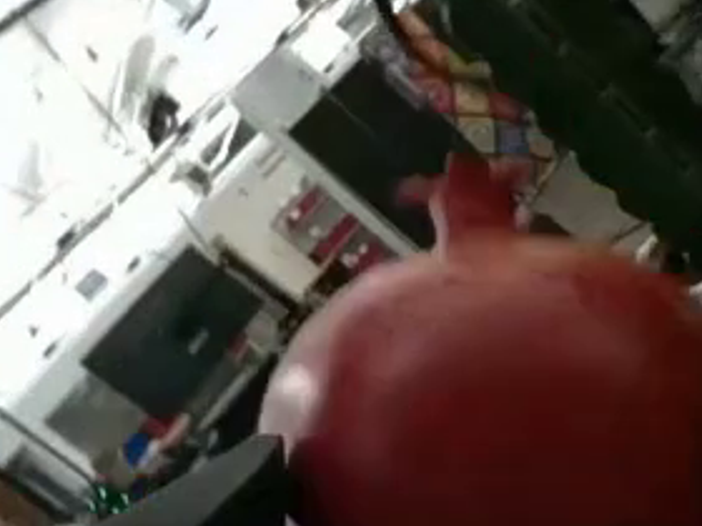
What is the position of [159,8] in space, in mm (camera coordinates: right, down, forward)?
(-800, -1077, 3689)

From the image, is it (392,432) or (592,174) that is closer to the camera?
(392,432)

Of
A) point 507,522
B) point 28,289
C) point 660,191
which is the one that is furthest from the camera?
point 28,289

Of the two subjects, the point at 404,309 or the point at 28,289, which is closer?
the point at 404,309

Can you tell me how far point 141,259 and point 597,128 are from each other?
3738mm

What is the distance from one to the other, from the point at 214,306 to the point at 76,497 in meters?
0.99

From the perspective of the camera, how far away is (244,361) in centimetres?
359.7

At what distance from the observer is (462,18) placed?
411 mm

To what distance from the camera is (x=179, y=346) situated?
3.54 metres

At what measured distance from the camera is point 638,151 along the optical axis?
0.41m

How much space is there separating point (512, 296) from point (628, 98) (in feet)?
1.10

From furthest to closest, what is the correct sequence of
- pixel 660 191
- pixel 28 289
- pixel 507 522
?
pixel 28 289, pixel 660 191, pixel 507 522

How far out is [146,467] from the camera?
3364mm

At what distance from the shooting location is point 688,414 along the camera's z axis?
9.1cm

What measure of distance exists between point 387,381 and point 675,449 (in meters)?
0.04

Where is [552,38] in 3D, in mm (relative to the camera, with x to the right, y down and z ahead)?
(99, -109, 396)

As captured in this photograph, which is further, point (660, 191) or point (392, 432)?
point (660, 191)

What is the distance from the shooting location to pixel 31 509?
11.371 feet

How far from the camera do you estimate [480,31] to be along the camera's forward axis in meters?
0.41

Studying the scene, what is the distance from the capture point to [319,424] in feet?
0.34

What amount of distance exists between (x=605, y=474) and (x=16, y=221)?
3.98 m

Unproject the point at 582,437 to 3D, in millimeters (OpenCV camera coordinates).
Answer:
(27, 20, 90)

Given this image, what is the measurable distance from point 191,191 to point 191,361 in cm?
99.4
